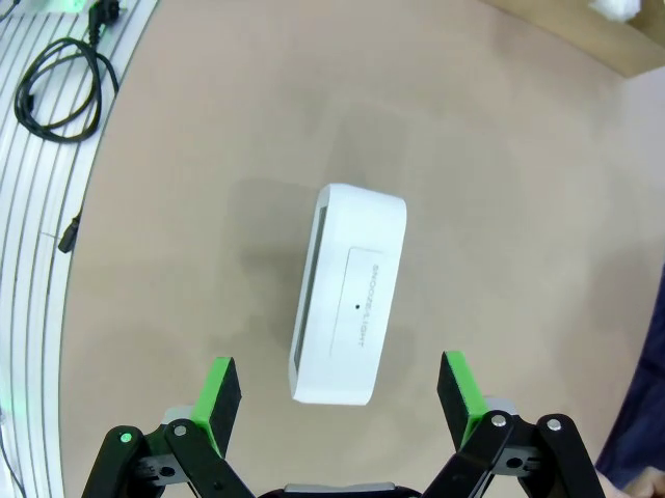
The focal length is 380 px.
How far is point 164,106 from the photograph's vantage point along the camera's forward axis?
0.847 ft

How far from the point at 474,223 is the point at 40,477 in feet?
2.26

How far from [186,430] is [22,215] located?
17.95 inches

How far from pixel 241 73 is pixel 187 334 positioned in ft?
0.68

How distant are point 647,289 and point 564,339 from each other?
0.486ft

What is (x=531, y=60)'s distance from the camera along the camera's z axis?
29.3cm

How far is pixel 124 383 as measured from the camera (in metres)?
0.27

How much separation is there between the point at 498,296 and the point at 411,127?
6.25 inches

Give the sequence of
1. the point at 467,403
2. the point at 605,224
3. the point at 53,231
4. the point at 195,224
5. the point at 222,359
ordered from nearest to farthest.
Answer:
the point at 467,403
the point at 222,359
the point at 195,224
the point at 605,224
the point at 53,231

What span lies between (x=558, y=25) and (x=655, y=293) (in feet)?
1.06

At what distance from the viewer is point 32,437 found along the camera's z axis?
0.38 meters

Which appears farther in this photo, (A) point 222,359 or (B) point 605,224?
(B) point 605,224

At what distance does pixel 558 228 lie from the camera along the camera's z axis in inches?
12.10

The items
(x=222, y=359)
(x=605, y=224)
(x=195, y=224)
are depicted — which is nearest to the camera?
(x=222, y=359)

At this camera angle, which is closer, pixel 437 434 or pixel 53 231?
pixel 437 434

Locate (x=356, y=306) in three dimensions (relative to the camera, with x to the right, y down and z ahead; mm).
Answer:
(13, 27, 214)

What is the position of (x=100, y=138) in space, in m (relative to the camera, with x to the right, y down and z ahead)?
(-0.275, -0.142, 0.373)

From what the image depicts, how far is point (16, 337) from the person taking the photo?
1.220 ft

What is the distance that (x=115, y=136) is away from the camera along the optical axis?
0.26 meters

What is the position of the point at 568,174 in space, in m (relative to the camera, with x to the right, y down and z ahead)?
(0.223, -0.079, 0.305)

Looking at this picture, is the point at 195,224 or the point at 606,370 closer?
the point at 195,224

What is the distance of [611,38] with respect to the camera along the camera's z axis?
25.5 cm

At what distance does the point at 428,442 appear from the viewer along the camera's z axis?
0.31 metres
